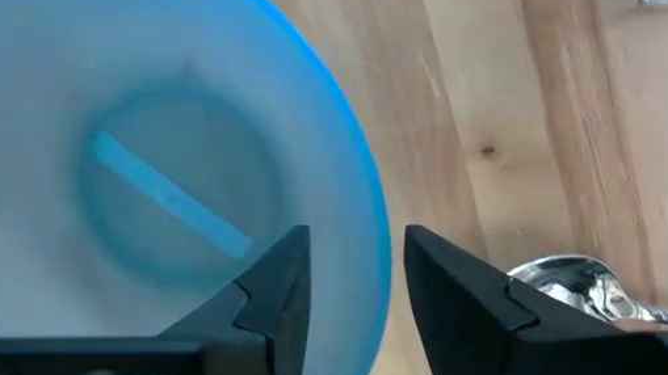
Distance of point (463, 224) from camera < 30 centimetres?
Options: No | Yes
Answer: Yes
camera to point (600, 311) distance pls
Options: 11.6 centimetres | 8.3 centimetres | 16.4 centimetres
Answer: 16.4 centimetres
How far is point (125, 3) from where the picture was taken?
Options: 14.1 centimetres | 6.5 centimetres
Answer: 14.1 centimetres
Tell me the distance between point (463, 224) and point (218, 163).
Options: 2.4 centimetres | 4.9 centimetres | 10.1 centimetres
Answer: 10.1 centimetres
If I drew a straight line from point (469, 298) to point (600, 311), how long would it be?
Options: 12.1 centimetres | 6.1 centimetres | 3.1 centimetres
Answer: 12.1 centimetres
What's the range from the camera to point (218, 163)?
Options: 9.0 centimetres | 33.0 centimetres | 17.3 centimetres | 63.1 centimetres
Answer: 17.3 centimetres
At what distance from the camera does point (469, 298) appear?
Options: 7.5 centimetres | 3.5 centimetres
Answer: 7.5 centimetres
